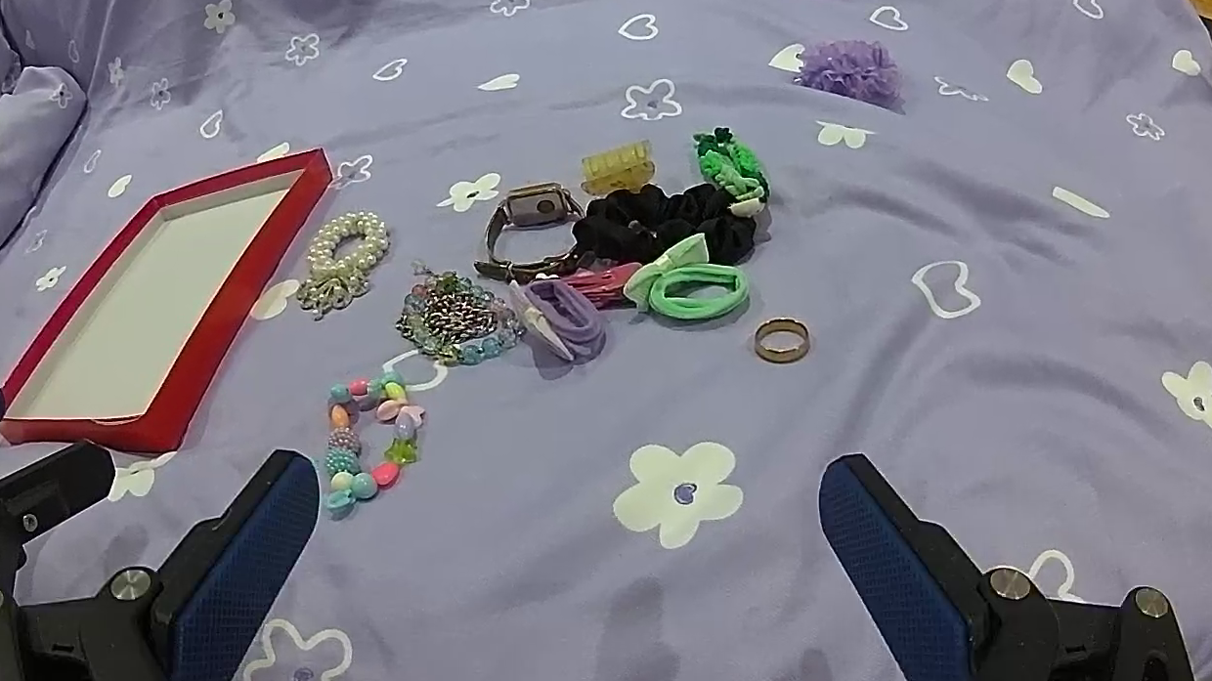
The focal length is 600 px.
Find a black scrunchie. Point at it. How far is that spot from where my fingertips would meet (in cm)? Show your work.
Where the fingertips would meet: at (570, 448), depth ≈ 12.9 cm
Black scrunchie: at (626, 227), depth ≈ 28.4 cm
Forward = object depth - fingertip depth = 28.4 - 12.9 = 15.5 cm
Right of the fingertips ≈ 2.8 cm
Down from the fingertips ≈ -6.3 cm
Total distance = √(forward² + right² + down²) = √(15.5² + 2.8² + (-6.3)²) = 17.0 cm
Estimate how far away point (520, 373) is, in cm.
25.2
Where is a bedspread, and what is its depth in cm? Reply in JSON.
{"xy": [592, 646], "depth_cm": 15.0}
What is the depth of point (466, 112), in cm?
46.4
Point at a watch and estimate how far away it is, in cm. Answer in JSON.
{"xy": [533, 205], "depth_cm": 33.8}
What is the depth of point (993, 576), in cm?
6.2
